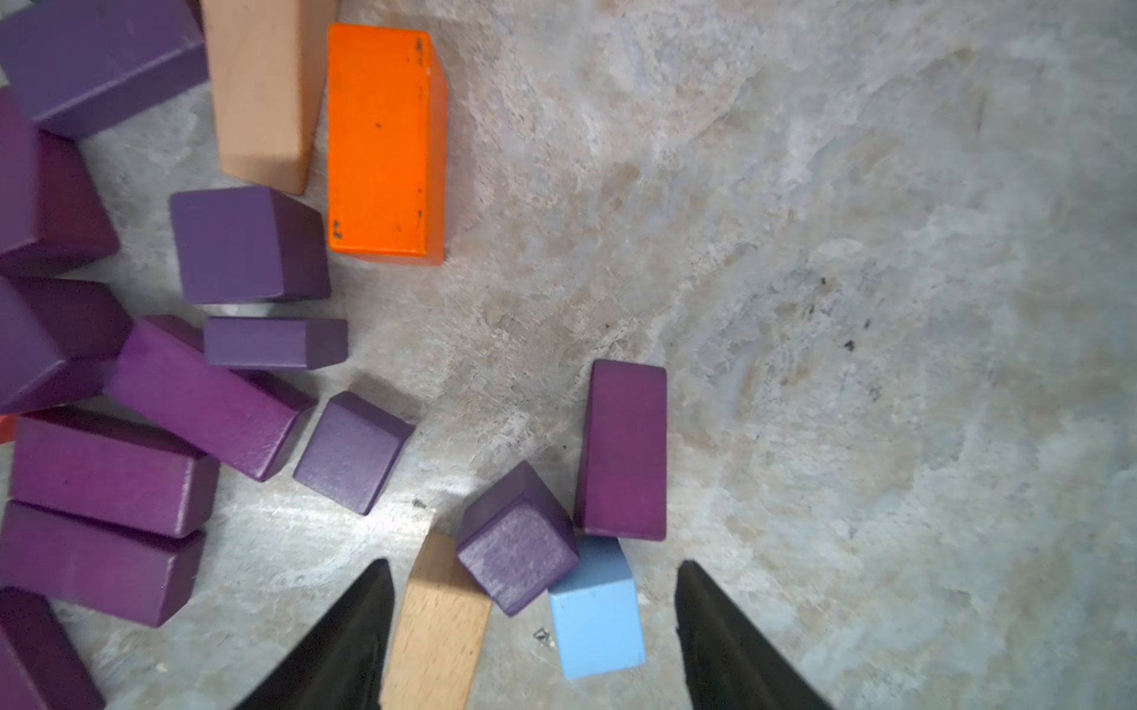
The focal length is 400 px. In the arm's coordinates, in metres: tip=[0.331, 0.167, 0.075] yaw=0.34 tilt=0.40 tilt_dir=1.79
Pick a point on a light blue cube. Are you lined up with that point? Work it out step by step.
Light blue cube: pixel (594, 600)
Spot straight below the gripper: (539, 506)
Gap right in the picture ≈ 0.019 m
Gap up in the picture ≈ -0.032 m
Picture right, in the arm's axes = (cos(yaw), sin(yaw)) = (cos(0.34), sin(0.34)) = (0.943, 0.333)
Picture up, in the arm's axes = (-sin(yaw), cos(yaw)) = (-0.333, 0.943)
Move = gap right × picture right + gap up × picture up = 0.019 × (0.943, 0.333) + (-0.032) × (-0.333, 0.943) = (0.029, -0.024) m
Goal = tip + move = (0.331, 0.167) + (0.029, -0.024) = (0.360, 0.143) m
Length of the move = √(0.029² + (-0.024)²) = 0.038 m
Lined up (within 0.02 m)? 0.038 ≥ 0.02, so no
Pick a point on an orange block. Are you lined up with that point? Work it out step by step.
Orange block: pixel (385, 67)
Spot straight below the gripper: (539, 506)
Gap right in the picture ≈ -0.044 m
Gap up in the picture ≈ 0.124 m
Picture right, in the arm's axes = (cos(yaw), sin(yaw)) = (cos(0.34), sin(0.34)) = (0.943, 0.333)
Picture up, in the arm's axes = (-sin(yaw), cos(yaw)) = (-0.333, 0.943)
Move = gap right × picture right + gap up × picture up = -0.044 × (0.943, 0.333) + 0.124 × (-0.333, 0.943) = (-0.083, 0.102) m
Goal = tip + move = (0.331, 0.167) + (-0.083, 0.102) = (0.248, 0.269) m
Length of the move = √((-0.083)² + 0.102²) = 0.132 m
Lined up (within 0.02 m)? 0.132 ≥ 0.02, so no
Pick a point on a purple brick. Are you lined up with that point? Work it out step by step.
Purple brick: pixel (238, 415)
Spot straight below the gripper: (539, 506)
Gap right in the picture ≈ -0.102 m
Gap up in the picture ≈ 0.027 m
Picture right, in the arm's axes = (cos(yaw), sin(yaw)) = (cos(0.34), sin(0.34)) = (0.943, 0.333)
Picture up, in the arm's axes = (-sin(yaw), cos(yaw)) = (-0.333, 0.943)
Move = gap right × picture right + gap up × picture up = -0.102 × (0.943, 0.333) + 0.027 × (-0.333, 0.943) = (-0.105, -0.009) m
Goal = tip + move = (0.331, 0.167) + (-0.105, -0.009) = (0.226, 0.158) m
Length of the move = √((-0.105)² + (-0.009)²) = 0.105 m
Lined up (within 0.02 m)? 0.105 ≥ 0.02, so no
